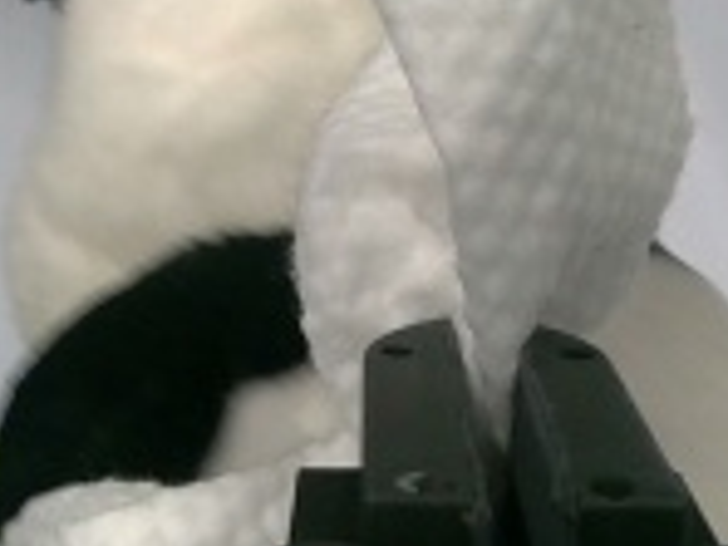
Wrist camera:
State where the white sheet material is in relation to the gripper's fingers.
Part of the white sheet is pinched between the gripper's two fingers and extends upward from them.
Out of the spot at 627,258 and the spot at 302,523, which one is the farther away?
spot at 627,258
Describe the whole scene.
A dark two-fingered gripper holds a piece of textured white sheet material, with more of the same kind of material nearby. Behind it is a soft, cream-white and black fuzzy object that looks like a plush toy. The background is pale and the image is somewhat blurry.
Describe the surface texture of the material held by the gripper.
Embossed with small raised bumps
Depth estimate for the wipe located at 509,61, please. Measure in cm. Roughly is fine. Just the number.
10
